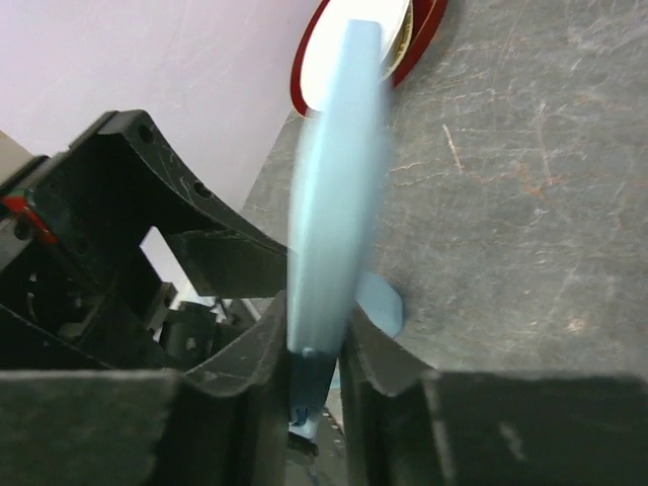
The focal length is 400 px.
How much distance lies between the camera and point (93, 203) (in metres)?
0.151

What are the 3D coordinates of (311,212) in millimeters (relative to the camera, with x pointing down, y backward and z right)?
(-6, -73, -2)

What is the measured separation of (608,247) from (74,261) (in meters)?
0.330

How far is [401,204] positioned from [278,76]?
1.412 feet

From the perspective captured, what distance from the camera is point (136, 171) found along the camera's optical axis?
0.163 m

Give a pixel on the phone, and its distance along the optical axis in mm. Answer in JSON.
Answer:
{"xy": [339, 182], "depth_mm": 72}

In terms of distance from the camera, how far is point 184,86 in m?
0.667

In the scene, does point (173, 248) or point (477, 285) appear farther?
point (477, 285)

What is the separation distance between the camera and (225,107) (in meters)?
0.713

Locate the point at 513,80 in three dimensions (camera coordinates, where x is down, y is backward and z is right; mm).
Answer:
(-160, -383, 187)

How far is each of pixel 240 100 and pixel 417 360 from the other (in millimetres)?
719

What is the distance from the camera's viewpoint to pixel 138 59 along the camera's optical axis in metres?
0.618

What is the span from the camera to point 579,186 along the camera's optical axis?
31.0cm

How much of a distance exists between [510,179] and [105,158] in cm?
32.5

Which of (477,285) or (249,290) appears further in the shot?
(477,285)

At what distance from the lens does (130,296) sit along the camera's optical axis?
0.187 m

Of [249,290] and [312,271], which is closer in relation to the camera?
[312,271]

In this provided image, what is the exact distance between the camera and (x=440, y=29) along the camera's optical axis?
479mm
